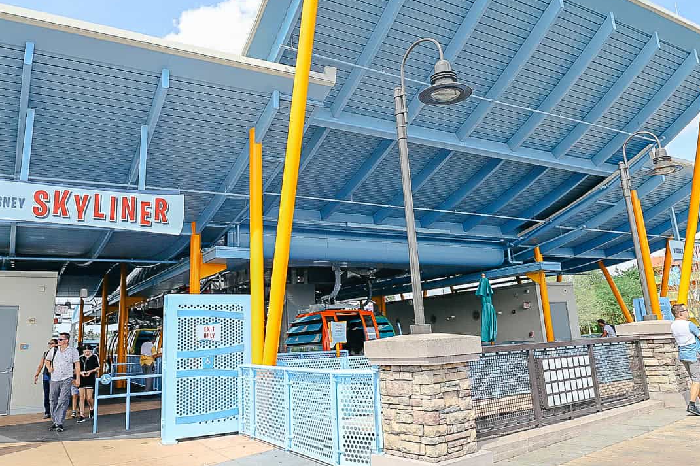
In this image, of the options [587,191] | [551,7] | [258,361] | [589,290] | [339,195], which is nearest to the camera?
[258,361]

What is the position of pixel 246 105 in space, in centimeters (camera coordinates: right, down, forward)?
(-218, -268, 1119)

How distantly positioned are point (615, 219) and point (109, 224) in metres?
21.1

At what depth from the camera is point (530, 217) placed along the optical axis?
2250 cm

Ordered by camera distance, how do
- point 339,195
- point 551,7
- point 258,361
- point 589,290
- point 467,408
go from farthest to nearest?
point 589,290 → point 339,195 → point 551,7 → point 258,361 → point 467,408

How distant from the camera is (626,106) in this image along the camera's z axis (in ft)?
57.8

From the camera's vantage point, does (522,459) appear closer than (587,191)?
Yes

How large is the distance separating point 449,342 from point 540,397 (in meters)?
2.65

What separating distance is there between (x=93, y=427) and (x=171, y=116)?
6.56m

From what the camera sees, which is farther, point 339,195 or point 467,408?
point 339,195

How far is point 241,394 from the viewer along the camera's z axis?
9.87 meters

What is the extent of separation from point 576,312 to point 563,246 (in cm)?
489

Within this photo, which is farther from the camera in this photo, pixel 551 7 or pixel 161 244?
pixel 161 244

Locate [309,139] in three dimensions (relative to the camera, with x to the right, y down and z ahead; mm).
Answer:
(-1104, -2494, 14294)

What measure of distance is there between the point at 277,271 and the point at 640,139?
14.9m

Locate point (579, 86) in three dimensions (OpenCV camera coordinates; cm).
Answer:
(660, -428, 1613)

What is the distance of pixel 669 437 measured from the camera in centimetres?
823

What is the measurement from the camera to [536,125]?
16359 mm

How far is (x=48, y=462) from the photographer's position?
8.03 metres

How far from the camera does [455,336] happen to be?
6.73 meters

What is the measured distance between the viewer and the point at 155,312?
3642 cm

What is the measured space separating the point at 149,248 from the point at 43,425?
24.0 feet

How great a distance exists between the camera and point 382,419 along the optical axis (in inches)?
263
